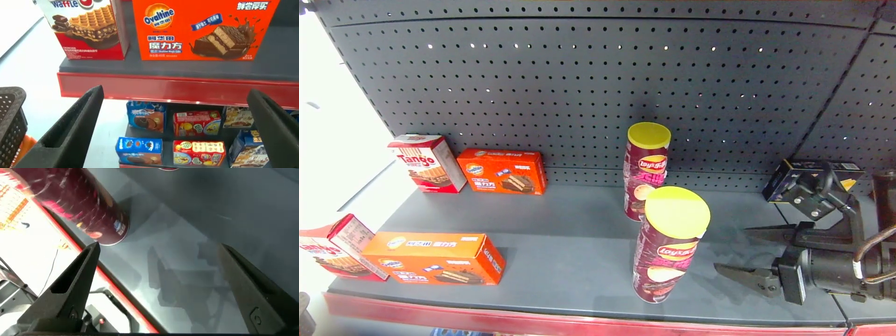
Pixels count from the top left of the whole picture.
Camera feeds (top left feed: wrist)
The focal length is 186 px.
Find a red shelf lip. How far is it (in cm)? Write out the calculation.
Position in the image: (206, 90)
Edges: (198, 104), (200, 77)
Span in pixels = sqrt((200 - 198)^2 + (104 - 77)^2) = 27 px
Real span ≈ 3.7 cm
Distance = focal length * real span / span in pixels = 186 * 3.7 / 27 = 25.5 cm
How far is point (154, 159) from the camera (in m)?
0.494
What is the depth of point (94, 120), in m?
0.114
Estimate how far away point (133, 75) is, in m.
0.249
